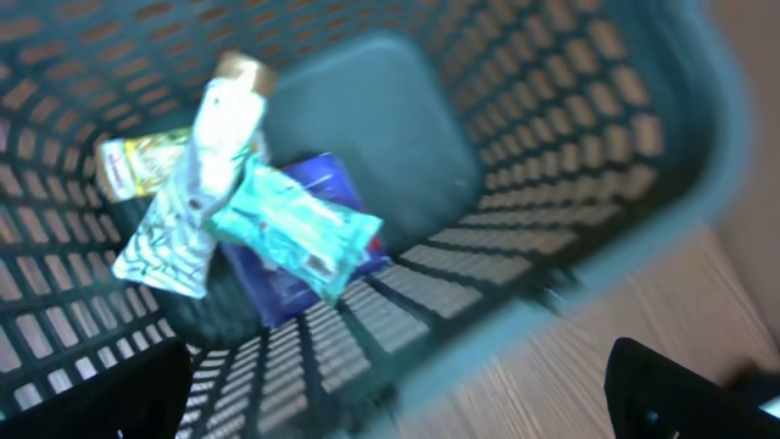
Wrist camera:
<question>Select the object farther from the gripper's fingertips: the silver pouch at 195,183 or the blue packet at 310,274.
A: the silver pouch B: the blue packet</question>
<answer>A</answer>
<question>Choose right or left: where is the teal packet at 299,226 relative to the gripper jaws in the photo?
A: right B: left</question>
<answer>B</answer>
